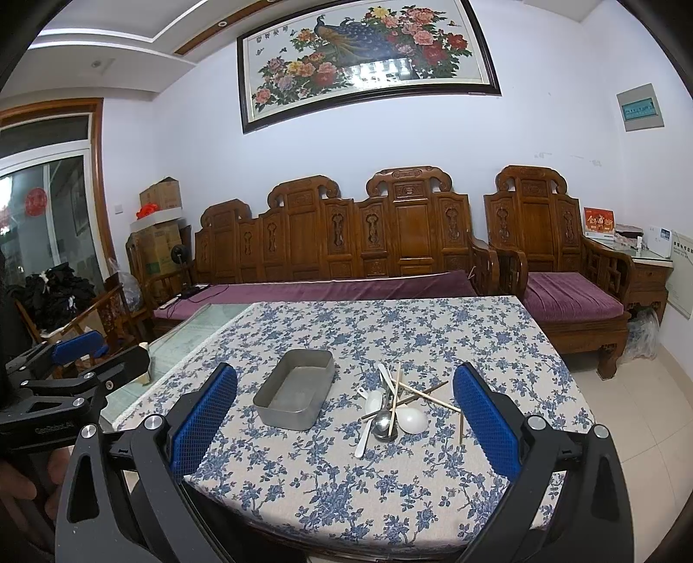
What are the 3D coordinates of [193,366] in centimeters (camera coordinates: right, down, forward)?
(-45.8, 22.4, 69.3)

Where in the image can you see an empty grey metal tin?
[295, 394]

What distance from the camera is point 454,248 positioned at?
57.28 inches

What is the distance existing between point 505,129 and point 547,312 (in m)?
1.143

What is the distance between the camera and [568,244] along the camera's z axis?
1201mm

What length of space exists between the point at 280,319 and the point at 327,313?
17.6 cm

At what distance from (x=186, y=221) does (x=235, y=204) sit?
0.641m

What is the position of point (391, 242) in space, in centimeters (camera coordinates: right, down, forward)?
(28.1, -29.8, 156.5)

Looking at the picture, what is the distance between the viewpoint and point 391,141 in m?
1.439

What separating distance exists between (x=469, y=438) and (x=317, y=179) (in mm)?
1641

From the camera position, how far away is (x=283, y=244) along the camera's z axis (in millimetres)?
1778

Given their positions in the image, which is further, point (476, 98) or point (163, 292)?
point (163, 292)

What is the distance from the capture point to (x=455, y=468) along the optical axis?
1.064 feet

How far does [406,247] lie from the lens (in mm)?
1541

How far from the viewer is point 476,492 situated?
0.895 ft

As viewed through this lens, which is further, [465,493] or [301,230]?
[301,230]

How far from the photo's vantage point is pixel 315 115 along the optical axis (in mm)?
1493
